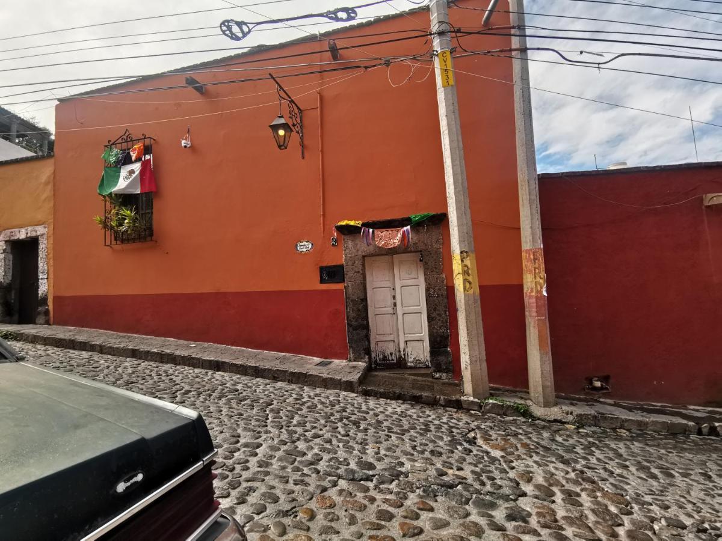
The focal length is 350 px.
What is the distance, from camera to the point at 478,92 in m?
5.90

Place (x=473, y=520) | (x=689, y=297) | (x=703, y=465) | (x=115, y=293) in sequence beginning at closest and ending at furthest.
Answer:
(x=473, y=520)
(x=703, y=465)
(x=689, y=297)
(x=115, y=293)

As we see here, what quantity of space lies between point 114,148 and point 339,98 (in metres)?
5.41

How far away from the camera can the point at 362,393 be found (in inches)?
200

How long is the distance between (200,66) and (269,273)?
15.6 ft

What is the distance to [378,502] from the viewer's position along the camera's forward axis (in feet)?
8.15

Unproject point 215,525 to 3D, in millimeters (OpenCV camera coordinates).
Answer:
(-540, 945, 1297)

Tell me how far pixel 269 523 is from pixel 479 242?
482cm

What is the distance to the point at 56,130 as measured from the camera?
8.52 meters

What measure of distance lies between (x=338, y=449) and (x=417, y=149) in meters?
4.90

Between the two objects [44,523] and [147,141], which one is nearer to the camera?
[44,523]

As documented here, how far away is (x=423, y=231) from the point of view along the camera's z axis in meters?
6.00

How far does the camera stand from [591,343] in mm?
5543

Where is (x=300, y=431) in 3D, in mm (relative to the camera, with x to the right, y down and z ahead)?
(-615, 1637, 3564)

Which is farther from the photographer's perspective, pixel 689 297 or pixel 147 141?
pixel 147 141

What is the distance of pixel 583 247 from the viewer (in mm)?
5609

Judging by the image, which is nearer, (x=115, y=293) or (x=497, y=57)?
(x=497, y=57)

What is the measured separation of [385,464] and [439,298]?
3282 mm

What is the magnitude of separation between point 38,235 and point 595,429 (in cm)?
1179

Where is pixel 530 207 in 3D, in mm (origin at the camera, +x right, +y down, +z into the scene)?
(2300, -851, 4742)

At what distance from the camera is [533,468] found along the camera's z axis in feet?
10.3

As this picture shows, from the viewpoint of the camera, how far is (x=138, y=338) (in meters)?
7.13

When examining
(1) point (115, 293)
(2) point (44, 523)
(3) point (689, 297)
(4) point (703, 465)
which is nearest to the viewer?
(2) point (44, 523)
